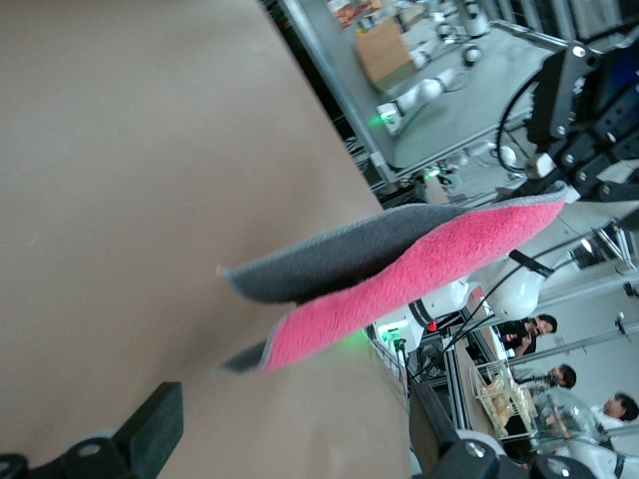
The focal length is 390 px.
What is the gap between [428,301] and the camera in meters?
0.976

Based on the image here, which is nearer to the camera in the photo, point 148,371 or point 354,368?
point 148,371

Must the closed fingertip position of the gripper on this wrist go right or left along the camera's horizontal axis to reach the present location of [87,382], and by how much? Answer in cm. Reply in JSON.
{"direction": "left", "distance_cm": 21.2}

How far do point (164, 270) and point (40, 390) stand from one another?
0.195m

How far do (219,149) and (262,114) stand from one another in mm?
284

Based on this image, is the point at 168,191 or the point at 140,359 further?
the point at 168,191

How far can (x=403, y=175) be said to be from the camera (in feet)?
7.871

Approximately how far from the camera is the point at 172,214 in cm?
55.1

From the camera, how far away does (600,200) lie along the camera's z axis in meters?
0.317

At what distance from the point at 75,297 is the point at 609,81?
0.513 metres

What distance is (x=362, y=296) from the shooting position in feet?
0.828

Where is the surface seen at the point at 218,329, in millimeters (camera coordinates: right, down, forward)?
(-145, 120, 537)

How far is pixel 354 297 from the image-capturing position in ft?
0.832

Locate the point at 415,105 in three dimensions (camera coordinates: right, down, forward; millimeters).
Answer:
(631, -938, 2608)

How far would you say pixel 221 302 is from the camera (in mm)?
566

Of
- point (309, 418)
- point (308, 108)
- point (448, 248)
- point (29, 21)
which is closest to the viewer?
point (448, 248)

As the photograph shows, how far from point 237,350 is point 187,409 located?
12.1 cm

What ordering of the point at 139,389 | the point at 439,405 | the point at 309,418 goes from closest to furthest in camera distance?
the point at 439,405 → the point at 139,389 → the point at 309,418

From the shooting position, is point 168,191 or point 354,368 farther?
point 354,368

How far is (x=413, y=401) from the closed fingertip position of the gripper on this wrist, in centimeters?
4.9

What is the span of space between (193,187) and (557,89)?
0.503 meters

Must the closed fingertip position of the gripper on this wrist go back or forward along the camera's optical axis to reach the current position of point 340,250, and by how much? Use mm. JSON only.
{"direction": "forward", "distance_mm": 107}

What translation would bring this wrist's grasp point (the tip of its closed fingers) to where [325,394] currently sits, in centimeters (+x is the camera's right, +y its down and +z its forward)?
(1.7, 21.3, 54.1)

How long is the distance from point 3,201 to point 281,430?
44.6cm

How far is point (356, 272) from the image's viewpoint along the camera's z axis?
0.905 ft

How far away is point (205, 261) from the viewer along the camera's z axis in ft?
1.869

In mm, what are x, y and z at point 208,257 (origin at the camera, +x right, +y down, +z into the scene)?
(-171, 21, 579)
